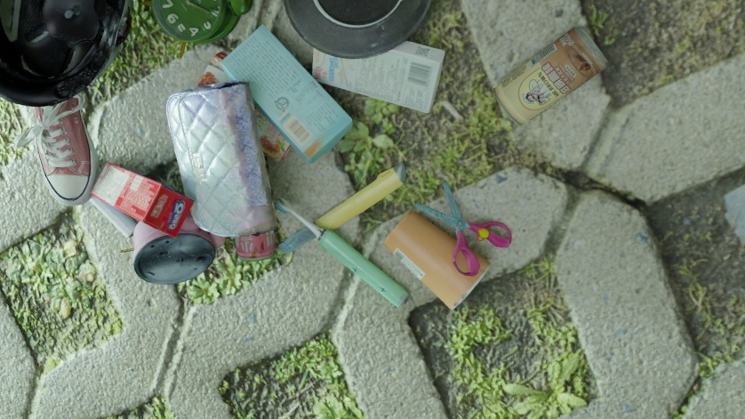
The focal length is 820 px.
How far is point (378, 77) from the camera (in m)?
0.986
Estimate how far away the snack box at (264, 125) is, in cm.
109.6
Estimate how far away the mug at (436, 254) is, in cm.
104.6
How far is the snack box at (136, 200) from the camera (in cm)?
111.1
